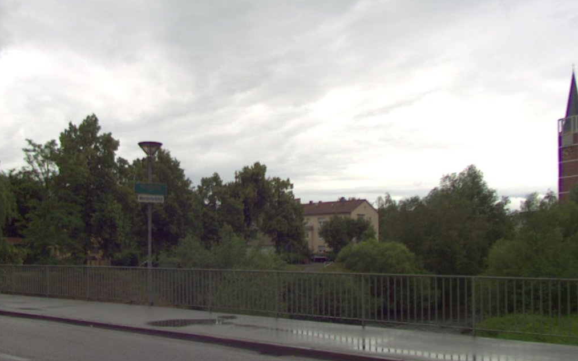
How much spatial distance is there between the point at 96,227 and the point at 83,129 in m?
8.74

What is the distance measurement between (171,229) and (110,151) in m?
10.4

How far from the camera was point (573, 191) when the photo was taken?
245ft

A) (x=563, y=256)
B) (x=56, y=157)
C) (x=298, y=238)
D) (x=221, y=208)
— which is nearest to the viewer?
(x=56, y=157)

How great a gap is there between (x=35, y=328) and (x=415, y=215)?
2518 inches

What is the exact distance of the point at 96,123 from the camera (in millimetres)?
48456

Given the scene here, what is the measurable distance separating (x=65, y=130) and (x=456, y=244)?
4697cm

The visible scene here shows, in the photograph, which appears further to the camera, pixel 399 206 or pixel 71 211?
pixel 399 206

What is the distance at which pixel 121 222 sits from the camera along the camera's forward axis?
4699 centimetres

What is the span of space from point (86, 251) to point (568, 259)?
3945cm

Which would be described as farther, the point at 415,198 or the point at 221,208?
the point at 415,198

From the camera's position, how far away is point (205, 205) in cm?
6548

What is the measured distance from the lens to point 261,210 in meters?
74.0

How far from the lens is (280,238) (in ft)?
264

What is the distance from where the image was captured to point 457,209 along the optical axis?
249ft

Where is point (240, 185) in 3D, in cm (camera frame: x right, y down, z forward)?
(-660, 63, 7639)

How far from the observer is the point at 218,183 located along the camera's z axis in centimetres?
6599

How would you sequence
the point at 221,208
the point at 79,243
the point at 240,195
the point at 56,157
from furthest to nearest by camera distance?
1. the point at 240,195
2. the point at 221,208
3. the point at 79,243
4. the point at 56,157

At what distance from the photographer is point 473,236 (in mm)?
70694

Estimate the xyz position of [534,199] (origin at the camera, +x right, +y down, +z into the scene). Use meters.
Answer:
(21.26, 1.89, 55.22)

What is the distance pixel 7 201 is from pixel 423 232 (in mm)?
49711

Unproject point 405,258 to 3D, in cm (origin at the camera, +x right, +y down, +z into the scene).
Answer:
(1206, 819, 6315)

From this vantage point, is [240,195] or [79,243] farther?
[240,195]
